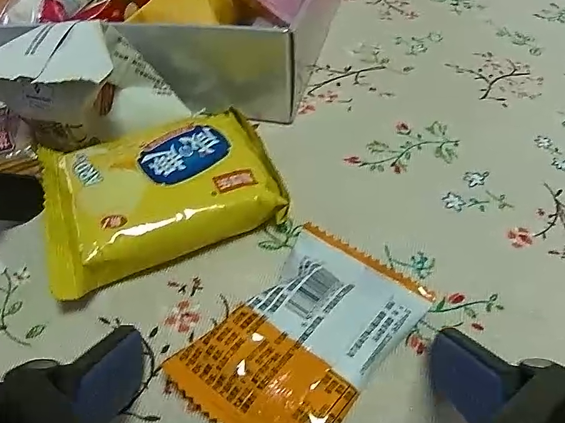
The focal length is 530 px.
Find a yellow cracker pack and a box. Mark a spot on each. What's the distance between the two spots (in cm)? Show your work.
Yellow cracker pack: at (137, 203), depth ≈ 16.8 cm
Box: at (252, 68), depth ≈ 21.3 cm
Offset across the image ≈ 6.6 cm
Depth offset = 21.3 - 16.8 = 4.5 cm
Total distance = √(offset across the image² + depth offset²) = √(6.6² + 4.5²) = 8.0 cm
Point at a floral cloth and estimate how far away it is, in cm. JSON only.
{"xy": [533, 155], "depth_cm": 21.8}
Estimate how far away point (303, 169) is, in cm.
21.2
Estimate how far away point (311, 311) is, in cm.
15.8
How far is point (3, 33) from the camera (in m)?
0.223
